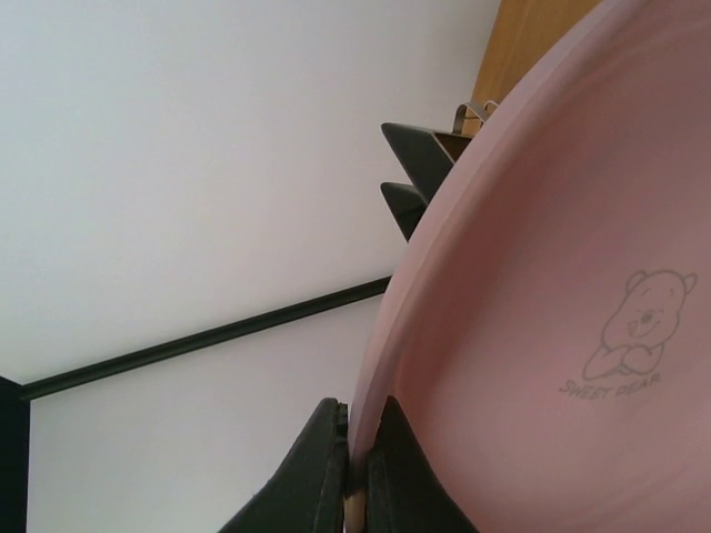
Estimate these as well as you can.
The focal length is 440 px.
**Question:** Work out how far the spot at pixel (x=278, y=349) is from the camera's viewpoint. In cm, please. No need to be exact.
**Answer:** 101 cm

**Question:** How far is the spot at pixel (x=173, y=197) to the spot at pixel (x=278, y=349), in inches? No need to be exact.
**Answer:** 19 in

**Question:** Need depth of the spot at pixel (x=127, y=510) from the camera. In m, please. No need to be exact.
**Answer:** 0.83 m

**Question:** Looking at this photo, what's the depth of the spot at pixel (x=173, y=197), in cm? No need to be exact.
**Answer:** 64 cm

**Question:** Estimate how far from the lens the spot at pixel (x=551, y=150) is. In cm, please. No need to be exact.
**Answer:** 9 cm

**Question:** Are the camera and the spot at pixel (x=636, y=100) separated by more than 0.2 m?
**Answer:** no

